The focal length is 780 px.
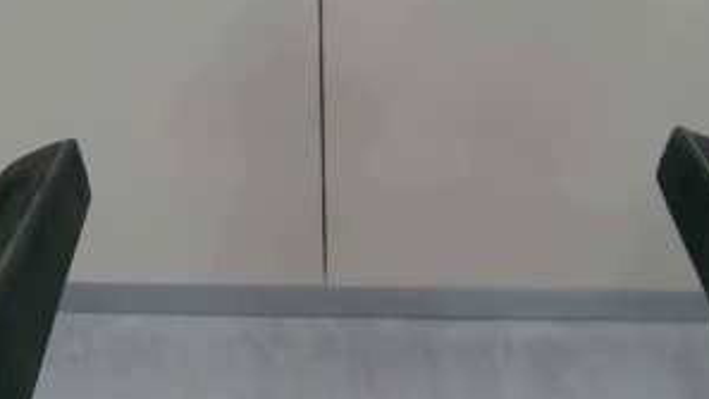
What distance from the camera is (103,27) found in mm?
660

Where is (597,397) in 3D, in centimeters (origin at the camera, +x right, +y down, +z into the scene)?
(28.6, 23.3, 92.4)

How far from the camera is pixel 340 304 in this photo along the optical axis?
98.9cm

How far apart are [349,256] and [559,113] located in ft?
0.897

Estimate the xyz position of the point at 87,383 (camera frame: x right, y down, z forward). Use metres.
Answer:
(-0.318, 0.219, 0.915)

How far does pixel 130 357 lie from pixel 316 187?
1.143 feet

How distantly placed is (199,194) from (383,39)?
9.98 inches

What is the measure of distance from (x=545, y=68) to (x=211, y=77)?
0.299m

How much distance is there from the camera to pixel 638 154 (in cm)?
76.8

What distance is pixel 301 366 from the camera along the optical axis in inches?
37.12

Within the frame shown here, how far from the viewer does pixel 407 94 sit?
28.18 inches

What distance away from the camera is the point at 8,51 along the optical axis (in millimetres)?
669

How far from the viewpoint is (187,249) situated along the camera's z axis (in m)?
0.842

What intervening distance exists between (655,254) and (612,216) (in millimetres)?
84

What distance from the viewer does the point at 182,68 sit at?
2.264 ft

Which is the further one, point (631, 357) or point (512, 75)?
point (631, 357)

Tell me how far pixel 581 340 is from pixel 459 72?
0.444 m

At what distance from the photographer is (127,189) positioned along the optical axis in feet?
2.561

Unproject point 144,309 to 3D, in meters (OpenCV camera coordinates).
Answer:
(-0.269, 0.141, 0.988)

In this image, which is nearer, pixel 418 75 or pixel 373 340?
pixel 418 75

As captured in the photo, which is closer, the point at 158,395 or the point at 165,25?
the point at 165,25
